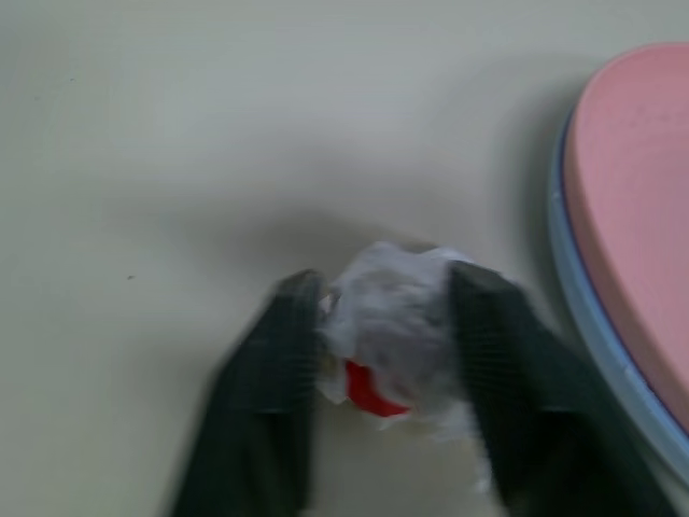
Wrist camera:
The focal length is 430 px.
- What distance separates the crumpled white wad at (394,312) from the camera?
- 9.0 cm.
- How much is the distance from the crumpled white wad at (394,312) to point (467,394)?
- 2.2 cm.
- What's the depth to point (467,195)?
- 14.6 cm.
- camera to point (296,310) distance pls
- 7.9 cm.
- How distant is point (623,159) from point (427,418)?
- 12.1 cm.
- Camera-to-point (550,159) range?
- 15.9 cm.
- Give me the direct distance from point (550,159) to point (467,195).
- 4.1 cm.
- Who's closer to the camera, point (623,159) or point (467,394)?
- Point (467,394).
